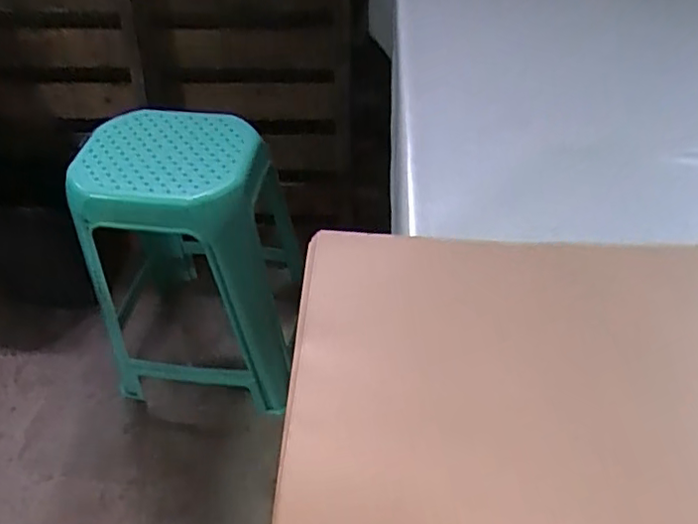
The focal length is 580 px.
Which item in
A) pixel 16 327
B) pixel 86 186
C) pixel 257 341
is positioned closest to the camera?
pixel 86 186

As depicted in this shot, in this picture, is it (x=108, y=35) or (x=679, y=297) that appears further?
(x=108, y=35)

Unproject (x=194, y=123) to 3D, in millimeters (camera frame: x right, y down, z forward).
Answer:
(-277, -249, 1051)

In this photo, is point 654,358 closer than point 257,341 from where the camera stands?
Yes

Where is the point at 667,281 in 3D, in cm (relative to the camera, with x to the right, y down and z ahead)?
(25.8, 1.6, 47.3)

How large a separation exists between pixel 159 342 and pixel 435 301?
1153 millimetres

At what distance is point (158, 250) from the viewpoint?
1417mm

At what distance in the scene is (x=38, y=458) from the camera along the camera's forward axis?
1.225m

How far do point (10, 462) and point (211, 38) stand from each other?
0.988 m

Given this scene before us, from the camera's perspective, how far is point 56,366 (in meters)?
1.354

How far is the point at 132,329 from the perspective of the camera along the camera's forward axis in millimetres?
1479

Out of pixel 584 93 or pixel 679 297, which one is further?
pixel 584 93

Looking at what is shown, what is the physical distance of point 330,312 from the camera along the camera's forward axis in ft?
1.630

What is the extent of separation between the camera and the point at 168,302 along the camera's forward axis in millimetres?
1465

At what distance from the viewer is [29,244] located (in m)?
1.291

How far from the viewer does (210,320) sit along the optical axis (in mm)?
1450

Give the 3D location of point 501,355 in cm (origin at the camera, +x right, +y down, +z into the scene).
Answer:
(11.6, 7.1, 44.4)

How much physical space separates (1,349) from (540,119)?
51.94 inches

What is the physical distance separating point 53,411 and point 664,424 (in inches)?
49.86

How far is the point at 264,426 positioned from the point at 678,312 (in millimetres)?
943

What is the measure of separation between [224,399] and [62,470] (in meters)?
0.353

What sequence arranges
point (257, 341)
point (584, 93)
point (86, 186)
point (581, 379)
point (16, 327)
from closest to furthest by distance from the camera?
point (581, 379)
point (584, 93)
point (86, 186)
point (257, 341)
point (16, 327)

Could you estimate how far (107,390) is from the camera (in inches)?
51.32
